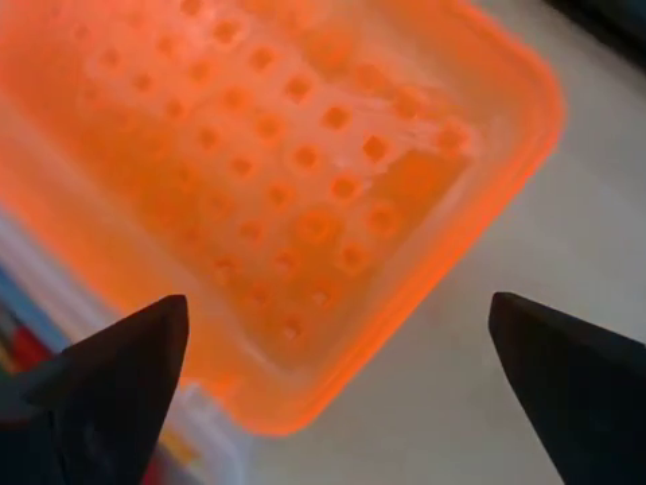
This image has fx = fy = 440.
Question: Depth estimate for the spot at x=524, y=330, please. Tell me briefly.
Answer: The depth of the spot at x=524, y=330 is 9.9 centimeters.

Question: What is the depth value of the spot at x=411, y=127? Answer in a sentence.
Answer: The z-distance from the camera to the spot at x=411, y=127 is 15.1 centimeters.

Question: What's the 3D distance the spot at x=113, y=116 to the spot at x=178, y=27? Answer in a sentence.
Answer: The distance from the spot at x=113, y=116 to the spot at x=178, y=27 is 4.4 centimeters.

Question: Find the distance between the spot at x=178, y=27 and the camera. Answer in a sentence.
Answer: By my estimate, the spot at x=178, y=27 is 16.7 centimeters from the camera.

